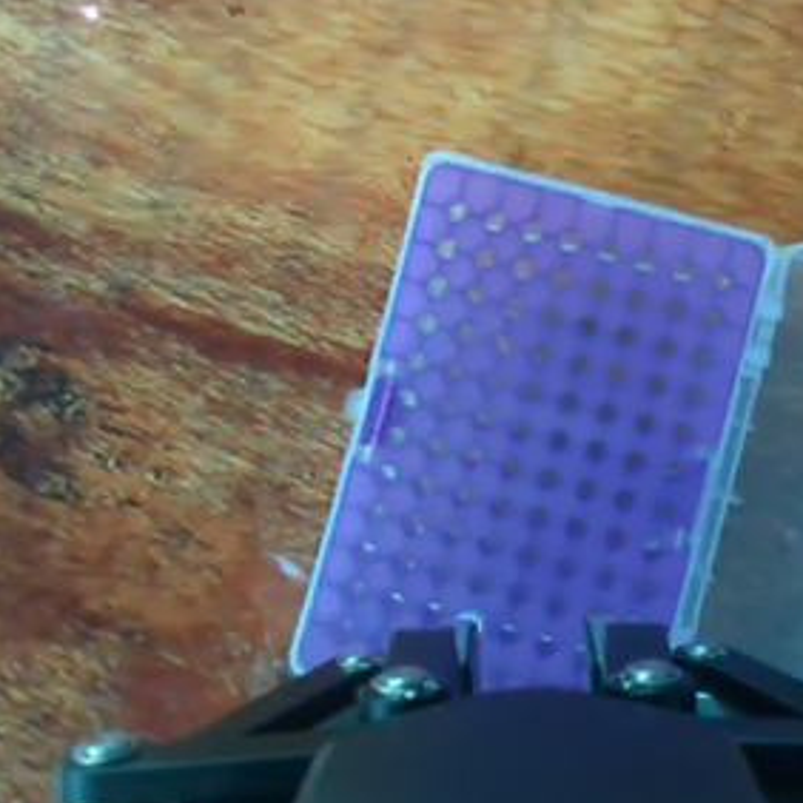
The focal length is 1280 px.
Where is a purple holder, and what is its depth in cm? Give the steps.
Position in the image: (570, 317)
Edges: (362, 406), (711, 501)
Apparent size = √((711 − 362)² + (501 − 406)²) = 362 px
Real size ≈ 8.1 cm
Depth = focal length × real size / apparent size = 1280 × 8.1 / 362 = 28.6 cm
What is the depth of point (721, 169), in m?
0.336
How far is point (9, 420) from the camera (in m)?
0.340
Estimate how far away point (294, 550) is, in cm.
33.7
